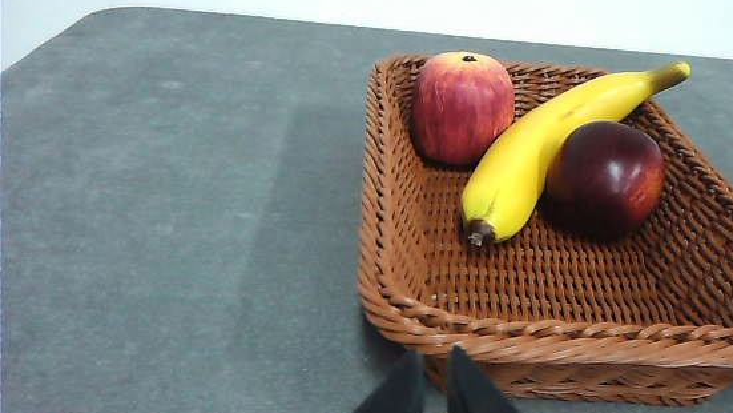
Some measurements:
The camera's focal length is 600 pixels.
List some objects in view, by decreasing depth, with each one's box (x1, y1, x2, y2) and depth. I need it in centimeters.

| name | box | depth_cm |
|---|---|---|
| red apple | [412, 51, 515, 167] | 37.9 |
| red apple | [544, 121, 665, 240] | 32.8 |
| yellow banana | [462, 61, 690, 246] | 32.8 |

